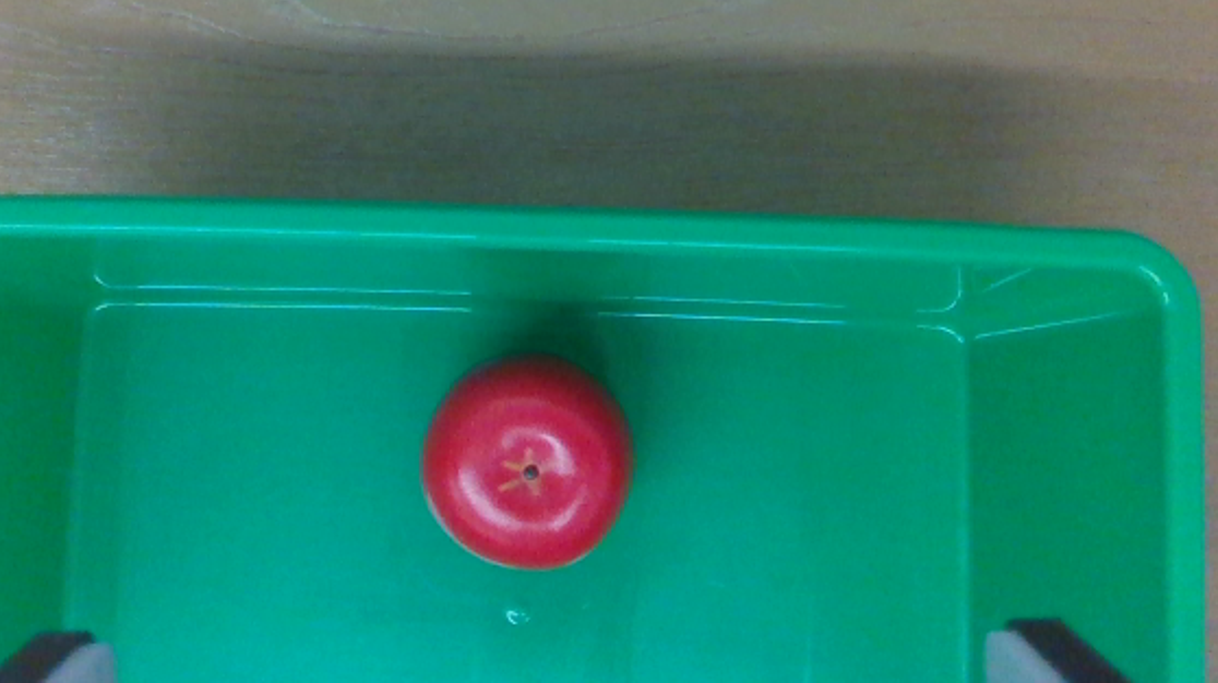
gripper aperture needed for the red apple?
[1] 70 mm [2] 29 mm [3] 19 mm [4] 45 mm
[1] 70 mm
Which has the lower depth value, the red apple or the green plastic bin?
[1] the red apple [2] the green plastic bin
[1] the red apple
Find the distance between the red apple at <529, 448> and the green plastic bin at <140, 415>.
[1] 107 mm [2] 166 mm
[2] 166 mm
